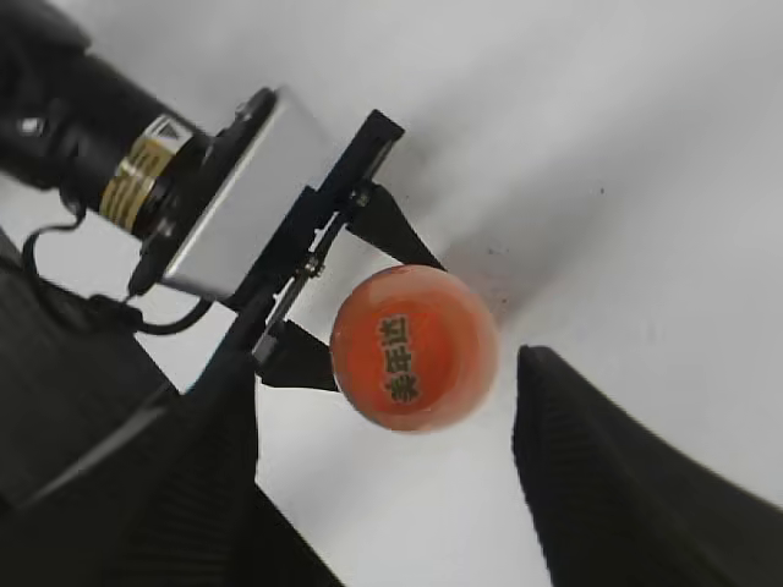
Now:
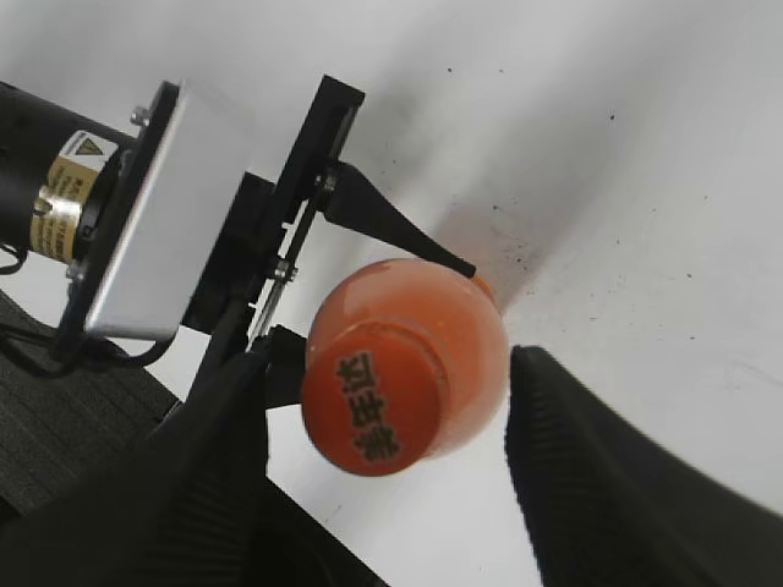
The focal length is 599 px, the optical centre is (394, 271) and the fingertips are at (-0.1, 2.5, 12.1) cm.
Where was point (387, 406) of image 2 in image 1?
[414, 360]
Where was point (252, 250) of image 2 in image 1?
[296, 241]
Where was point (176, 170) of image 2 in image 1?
[263, 158]
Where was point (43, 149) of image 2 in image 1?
[130, 125]
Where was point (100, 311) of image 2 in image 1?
[181, 262]
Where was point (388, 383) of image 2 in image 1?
[417, 343]
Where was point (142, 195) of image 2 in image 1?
[233, 172]
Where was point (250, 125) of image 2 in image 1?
[323, 135]
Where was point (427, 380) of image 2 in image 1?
[448, 348]
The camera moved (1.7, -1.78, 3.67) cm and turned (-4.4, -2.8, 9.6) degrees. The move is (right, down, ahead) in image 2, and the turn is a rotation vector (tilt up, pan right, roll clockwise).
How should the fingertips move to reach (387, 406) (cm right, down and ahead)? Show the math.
Match in image 1: (414, 360)
Lens distortion: small
Without the rotation = (414, 360) rotated by (4.4, 2.8, -9.6) degrees = (454, 307)
Shift in y = 307 − 406 = -99 px
Pixels from centre = 307 − 271 = 36 px
Depth = (focal length × move down − pixels from centre × move ahead) / shift = (599 × (-1.78) − 36 × 3.67) / (-99) = (-1066.22 − 132.12) / (-99) = -1198.34 / (-99) = 12.1 cm
Right of the camera = (x − centre x) × depth / focal length = (387 − 394) × 12.1 / 599 = -0.1 cm
Down from the camera = (y − centre y) × depth / focal length = (406 − 271) × 12.1 / 599 = 2.7 cm
Offset = (right, down, depth) − fingertips = (-0.1, 2.7, 12.1) − (-0.1, 2.5, 12.1) = (0.0, 0.2, 0.0) cm
Would closing now pinch that exact spot? yes
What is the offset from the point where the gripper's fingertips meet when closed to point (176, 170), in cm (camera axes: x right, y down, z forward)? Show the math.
Match in image 1: (263, 158)
Lens distortion: small
Without the rotation = (263, 158) rotated by (4.4, 2.8, -9.6) degrees = (271, 133)
Shift in x = 271 − 176 = 95 px
Pixels from centre = 271 − 394 = -123 px
Depth = (focal length × move right − pixels from centre × move ahead) / shift = (599 × 1.7 − (-123) × 3.67) / 95 = (1018.3 − (-451.41)) / 95 = 1469.71 / 95 = 15.5 cm
Right of the camera = (x − centre x) × depth / focal length = (176 − 394) × 15.5 / 599 = -5.6 cm
Down from the camera = (y − centre y) × depth / focal length = (170 − 271) × 15.5 / 599 = -2.6 cm
Offset = (right, down, depth) − fingertips = (-5.6, -2.6, 15.5) − (-0.1, 2.5, 12.1) = (-5.5, -5.1, 3.4) cm
Would closing now pinch that exact spot? no
